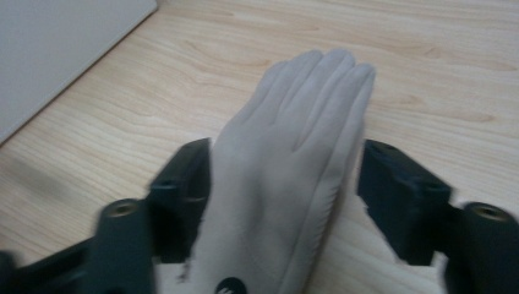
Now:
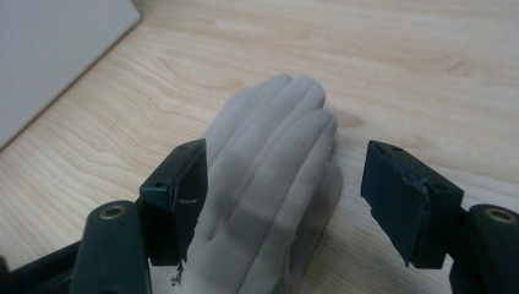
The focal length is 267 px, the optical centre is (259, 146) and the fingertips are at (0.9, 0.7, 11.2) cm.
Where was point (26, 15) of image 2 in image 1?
out of view
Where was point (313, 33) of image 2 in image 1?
[322, 26]
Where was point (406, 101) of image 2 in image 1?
[400, 73]
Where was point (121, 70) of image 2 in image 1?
[147, 50]
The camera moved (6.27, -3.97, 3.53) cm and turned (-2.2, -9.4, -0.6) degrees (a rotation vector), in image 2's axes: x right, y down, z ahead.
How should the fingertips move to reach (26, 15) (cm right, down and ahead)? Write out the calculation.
In image 1: out of view, so can't triangulate
Estimated depth ≈ 21.5 cm
Right of the camera ≈ -18.9 cm
Down from the camera ≈ -10.7 cm
From the fingertips = (right, down, depth) - fingertips = (-18.9, -10.7, 21.5) - (0.9, 0.7, 11.2) = (-19.8, -11.4, 10.3) cm
If I closed now, would that point be between the fingertips? no
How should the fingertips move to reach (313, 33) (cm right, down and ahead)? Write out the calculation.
In image 1: (322, 26)
Lens distortion: small
Corrected for the turn = (322, 26) rotated by (2.2, 9.4, 0.6) degrees = (374, 7)
Shift in x = 374 - 313 = 61 px
Pixels from centre = 374 - 259 = 115 px
Depth = (focal length × move right - pixels from centre × move ahead) / shift = (267 × 6.27 - 115 × 3.53) / 61 = (1674.09 - 405.95) / 61 = 1268.14 / 61 = 20.8 cm
Right of the camera = (x - centre x) × depth / focal length = (313 - 259) × 20.8 / 267 = 4.2 cm
Down from the camera = (y - centre y) × depth / focal length = (33 - 146) × 20.8 / 267 = -8.8 cm
From the fingertips = (right, down, depth) - fingertips = (4.2, -8.8, 20.8) - (0.9, 0.7, 11.2) = (3.3, -9.5, 9.6) cm
If I closed now, would that point be between the fingertips? no
